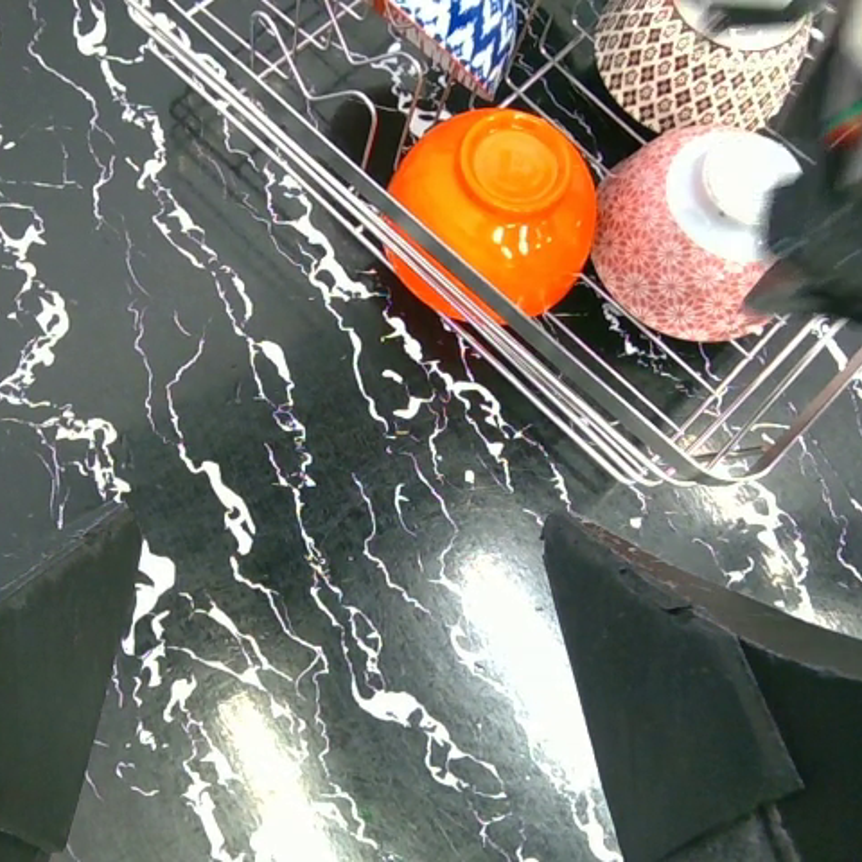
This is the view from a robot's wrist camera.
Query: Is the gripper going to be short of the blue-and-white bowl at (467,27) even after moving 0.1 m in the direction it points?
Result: Yes.
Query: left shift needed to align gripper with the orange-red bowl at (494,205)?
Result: No.
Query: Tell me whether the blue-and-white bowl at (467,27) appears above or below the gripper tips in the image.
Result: Above.
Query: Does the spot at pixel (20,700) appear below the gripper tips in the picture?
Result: Yes.
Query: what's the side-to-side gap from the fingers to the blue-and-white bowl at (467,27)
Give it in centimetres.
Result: 5 right
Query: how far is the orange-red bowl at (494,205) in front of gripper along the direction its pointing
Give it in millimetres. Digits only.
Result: 198
